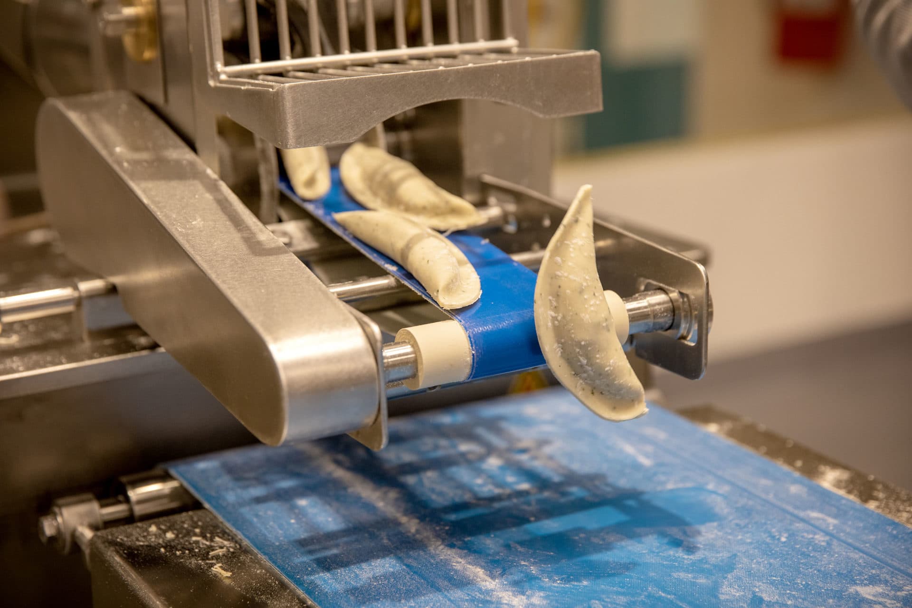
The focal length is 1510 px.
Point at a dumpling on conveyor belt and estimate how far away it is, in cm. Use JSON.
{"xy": [582, 321], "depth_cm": 68.3}
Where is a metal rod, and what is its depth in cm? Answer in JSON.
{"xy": [637, 309], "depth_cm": 71.7}
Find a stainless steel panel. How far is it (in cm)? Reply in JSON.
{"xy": [202, 270], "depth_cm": 68.2}
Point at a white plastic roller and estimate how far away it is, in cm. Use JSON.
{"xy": [456, 347], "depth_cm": 67.1}
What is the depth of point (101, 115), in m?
0.826
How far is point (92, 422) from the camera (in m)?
0.812
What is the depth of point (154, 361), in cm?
81.2
